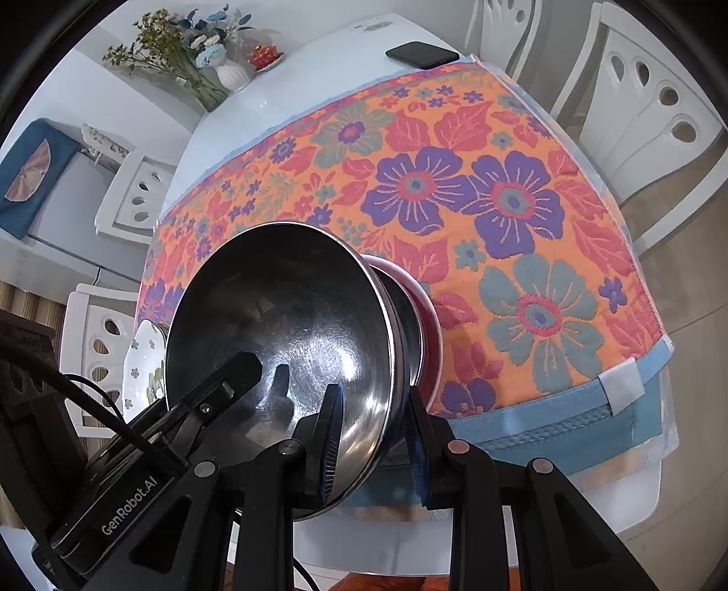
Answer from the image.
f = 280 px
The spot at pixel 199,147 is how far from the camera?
About 56.5cm
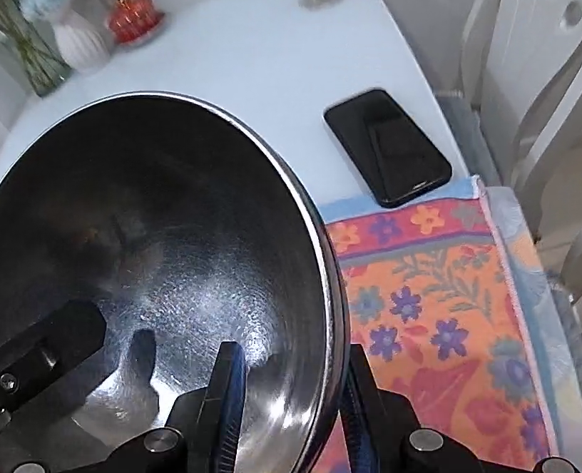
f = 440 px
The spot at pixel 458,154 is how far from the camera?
About 40.0cm
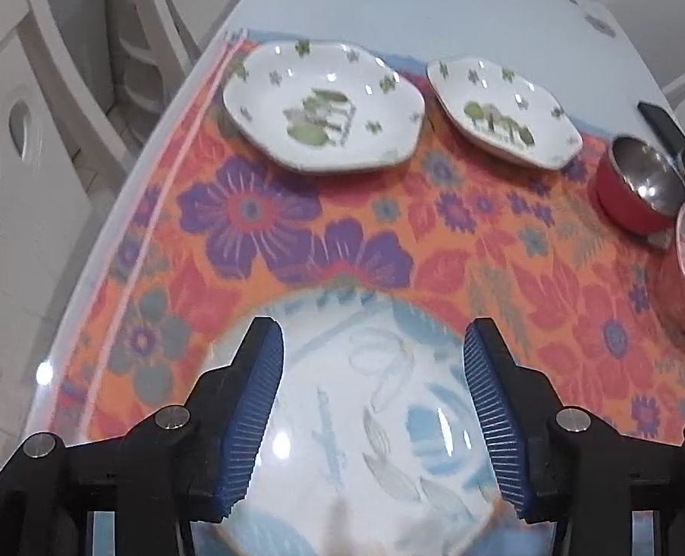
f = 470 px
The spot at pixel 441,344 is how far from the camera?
About 31.4cm
